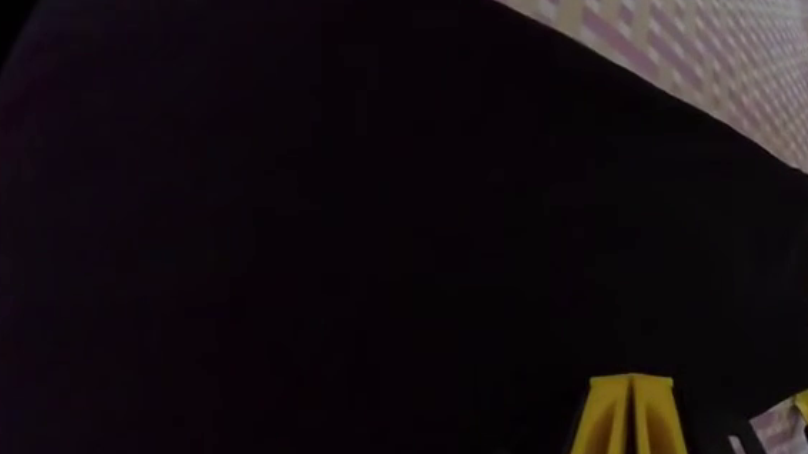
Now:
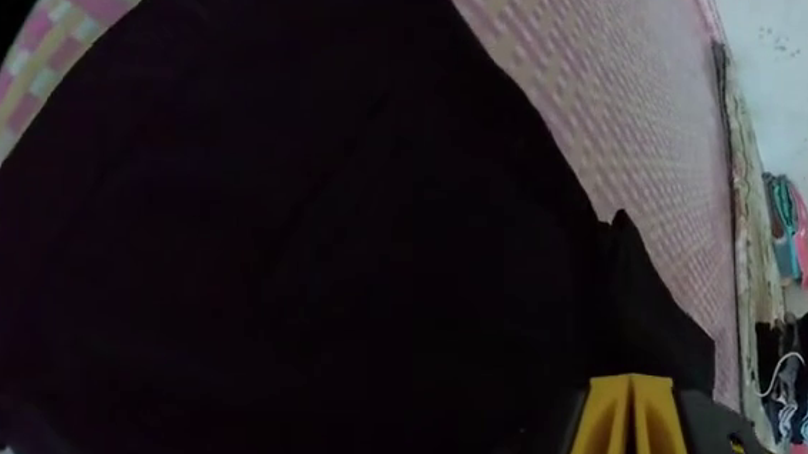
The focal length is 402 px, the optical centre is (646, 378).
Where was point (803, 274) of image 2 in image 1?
out of view
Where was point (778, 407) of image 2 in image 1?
out of view
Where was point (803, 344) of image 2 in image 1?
out of view
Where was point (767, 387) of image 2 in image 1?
out of view
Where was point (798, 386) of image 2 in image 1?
out of view
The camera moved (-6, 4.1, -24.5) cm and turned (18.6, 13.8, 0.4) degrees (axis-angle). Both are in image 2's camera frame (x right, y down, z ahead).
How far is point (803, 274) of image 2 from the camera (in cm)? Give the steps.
In image 1: out of view, so can't triangulate
Depth ≈ 205.1 cm
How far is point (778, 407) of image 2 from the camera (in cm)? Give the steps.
In image 1: out of view, so can't triangulate
Depth ≈ 105.1 cm
